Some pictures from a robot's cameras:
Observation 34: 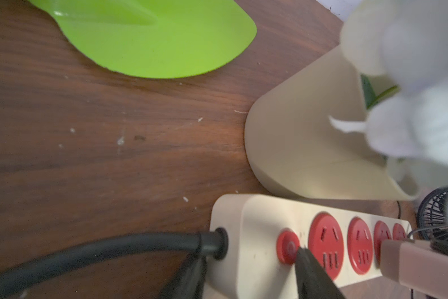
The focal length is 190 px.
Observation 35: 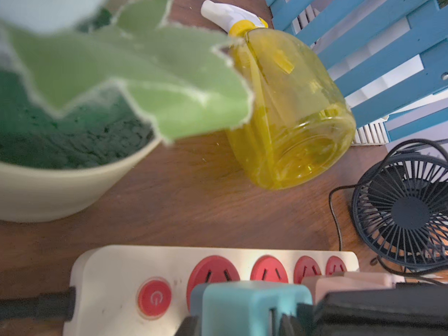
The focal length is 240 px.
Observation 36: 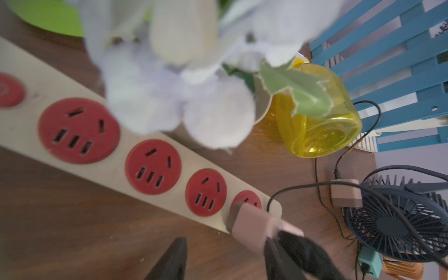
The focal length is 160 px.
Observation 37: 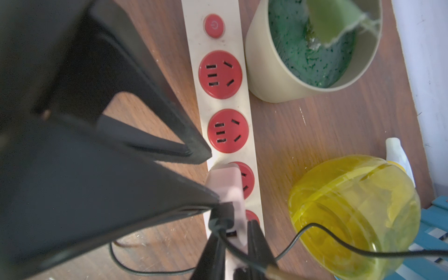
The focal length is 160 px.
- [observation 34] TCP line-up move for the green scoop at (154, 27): Left by 5 centimetres and up by 9 centimetres.
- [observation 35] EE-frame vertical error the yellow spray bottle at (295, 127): Up by 4 centimetres.
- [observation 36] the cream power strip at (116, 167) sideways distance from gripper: Left by 8 centimetres.
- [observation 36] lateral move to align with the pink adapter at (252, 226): Right by 2 centimetres.
